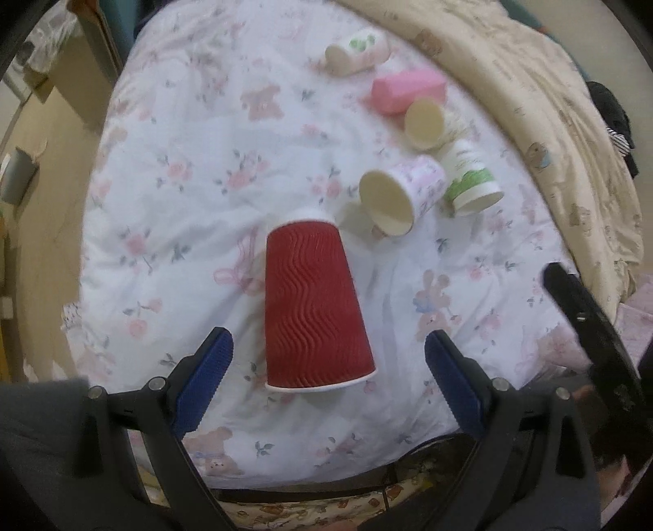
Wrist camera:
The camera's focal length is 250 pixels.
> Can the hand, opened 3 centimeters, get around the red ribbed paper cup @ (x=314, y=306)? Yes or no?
no
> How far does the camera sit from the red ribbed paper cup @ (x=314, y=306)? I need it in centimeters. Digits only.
16.2
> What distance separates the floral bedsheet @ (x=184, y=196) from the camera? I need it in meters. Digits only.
0.213
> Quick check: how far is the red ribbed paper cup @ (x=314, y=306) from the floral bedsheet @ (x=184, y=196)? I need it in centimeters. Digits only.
17.1
